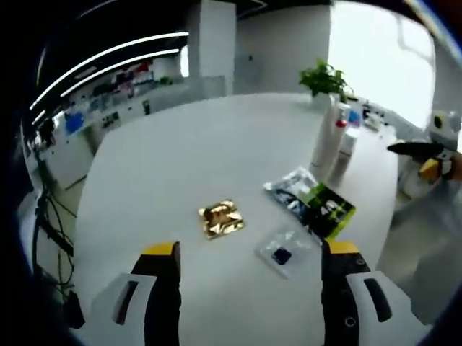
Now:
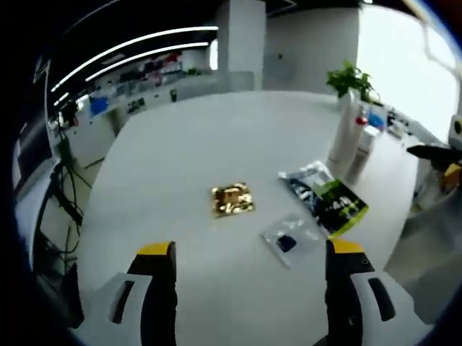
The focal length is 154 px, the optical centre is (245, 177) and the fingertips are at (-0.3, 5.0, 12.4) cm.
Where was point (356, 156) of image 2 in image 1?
[339, 159]
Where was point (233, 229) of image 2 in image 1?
[226, 249]
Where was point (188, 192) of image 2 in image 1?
[176, 215]
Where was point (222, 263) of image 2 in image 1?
[222, 283]
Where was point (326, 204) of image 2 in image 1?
[314, 211]
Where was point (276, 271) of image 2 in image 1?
[274, 283]
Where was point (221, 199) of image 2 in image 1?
[211, 219]
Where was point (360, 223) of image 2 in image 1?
[349, 225]
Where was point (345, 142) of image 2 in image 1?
[327, 146]
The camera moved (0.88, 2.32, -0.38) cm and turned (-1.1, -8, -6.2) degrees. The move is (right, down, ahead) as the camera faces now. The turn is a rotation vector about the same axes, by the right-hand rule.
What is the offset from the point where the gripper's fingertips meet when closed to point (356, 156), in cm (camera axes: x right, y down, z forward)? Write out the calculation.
In image 1: (339, 159)
Lens distortion: too large to triangulate
Depth ~ 24.3 cm
Right of the camera ~ 21.9 cm
Down from the camera ~ -4.1 cm
Offset = (right, down, depth) - fingertips = (21.9, -4.1, 24.3) - (-0.3, 5.0, 12.4) = (22.2, -9.1, 11.9) cm
If I closed now, would that point be between the fingertips? no
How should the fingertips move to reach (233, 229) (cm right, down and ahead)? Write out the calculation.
In image 1: (226, 249)
Lens distortion: too large to triangulate
Depth ~ 20.7 cm
Right of the camera ~ -1.7 cm
Down from the camera ~ 7.3 cm
Offset = (right, down, depth) - fingertips = (-1.7, 7.3, 20.7) - (-0.3, 5.0, 12.4) = (-1.4, 2.3, 8.3) cm
If I closed now, would that point be between the fingertips? no
